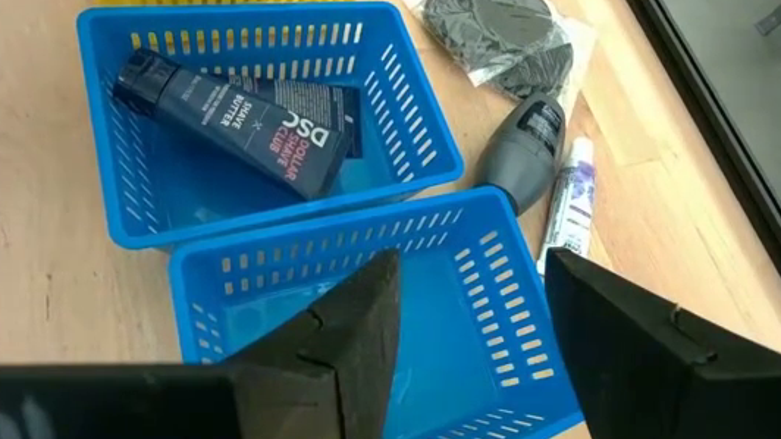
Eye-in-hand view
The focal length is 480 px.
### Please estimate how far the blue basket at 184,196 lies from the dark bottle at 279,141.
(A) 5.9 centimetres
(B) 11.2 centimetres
(A)

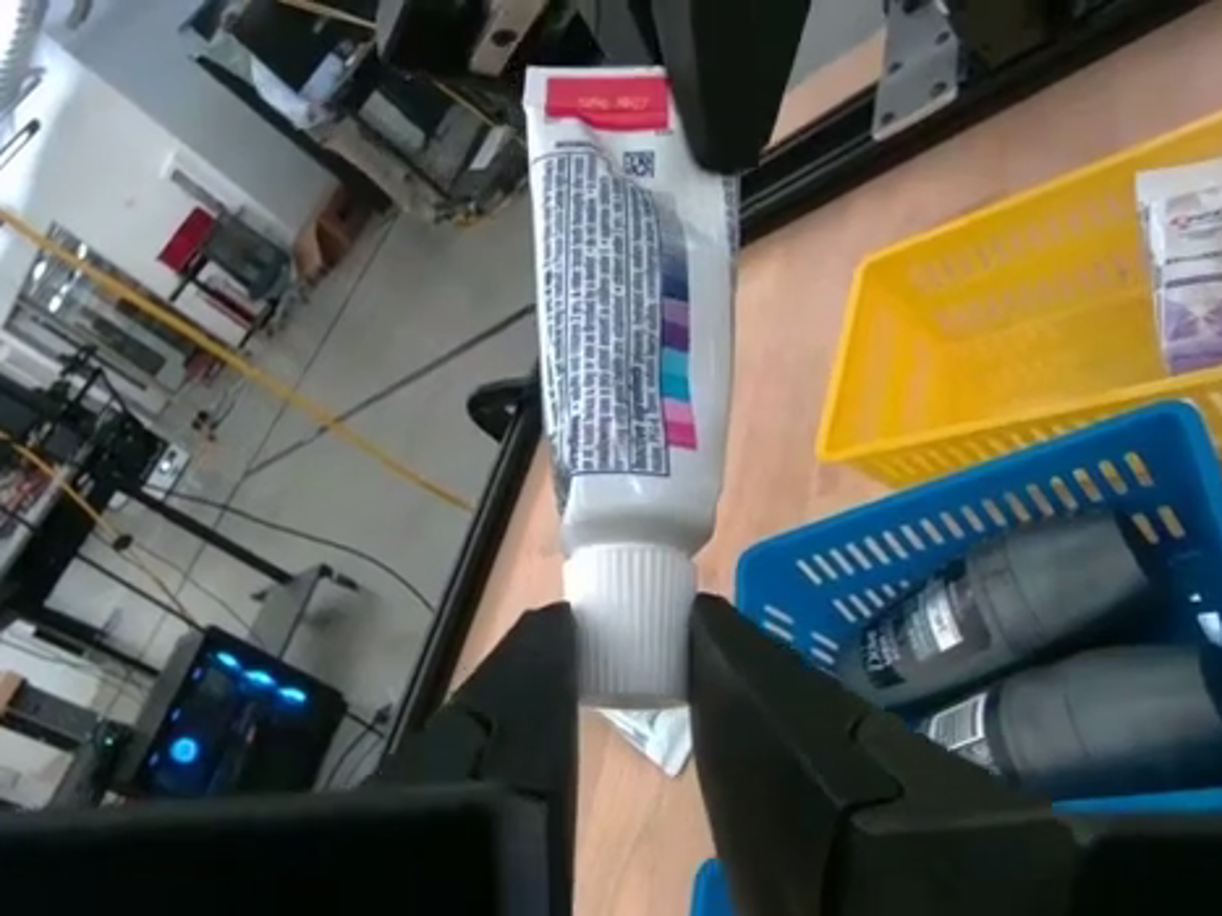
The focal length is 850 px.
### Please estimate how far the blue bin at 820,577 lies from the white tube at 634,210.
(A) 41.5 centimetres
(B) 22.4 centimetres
(B)

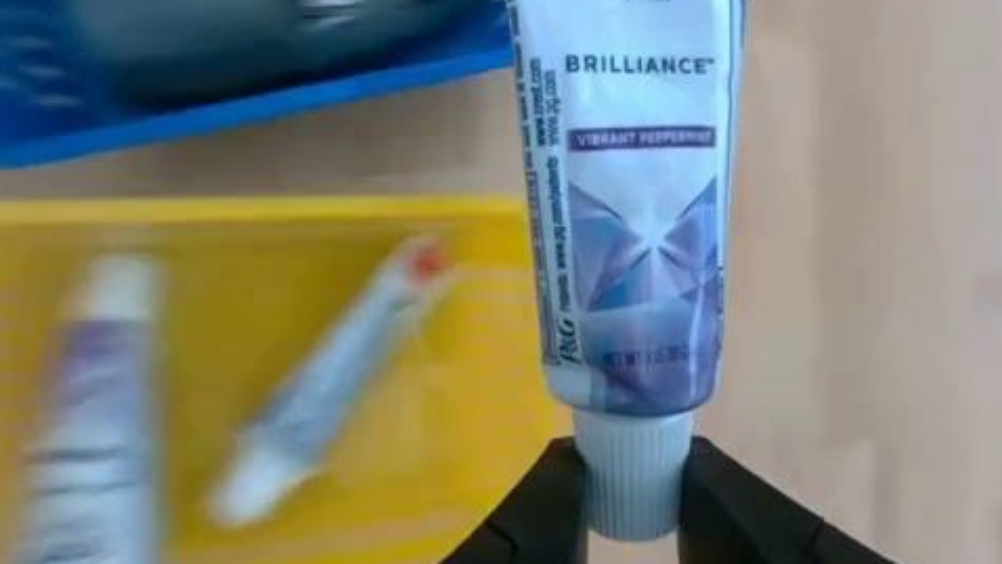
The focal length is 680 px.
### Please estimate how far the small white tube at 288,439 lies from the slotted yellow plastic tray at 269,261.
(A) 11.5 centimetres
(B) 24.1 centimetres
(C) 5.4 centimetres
(C)

